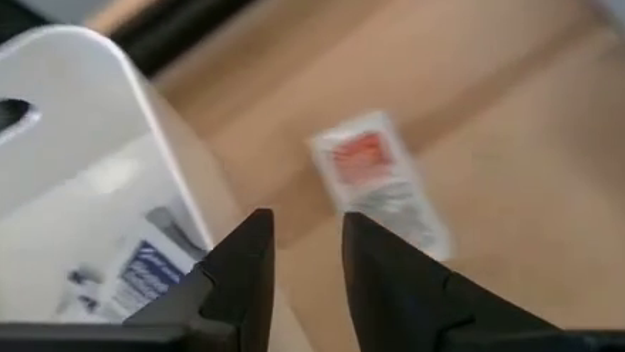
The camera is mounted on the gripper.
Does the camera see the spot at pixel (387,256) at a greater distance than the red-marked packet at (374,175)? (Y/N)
N
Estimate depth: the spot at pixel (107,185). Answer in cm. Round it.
Depth: 19cm.
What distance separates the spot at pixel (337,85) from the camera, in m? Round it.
That's 0.19m.
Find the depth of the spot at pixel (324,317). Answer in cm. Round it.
That's 18cm.
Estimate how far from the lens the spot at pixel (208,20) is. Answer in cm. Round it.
The spot at pixel (208,20) sits about 19cm away.
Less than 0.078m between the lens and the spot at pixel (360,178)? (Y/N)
N
